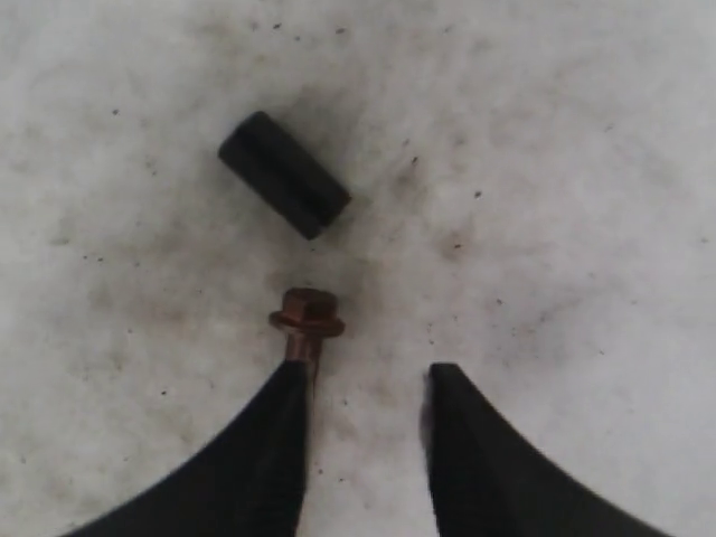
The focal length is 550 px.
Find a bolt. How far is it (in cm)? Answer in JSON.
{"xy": [307, 318], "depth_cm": 14.5}
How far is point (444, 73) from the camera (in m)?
0.163
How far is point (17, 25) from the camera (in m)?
0.145
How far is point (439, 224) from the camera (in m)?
0.164
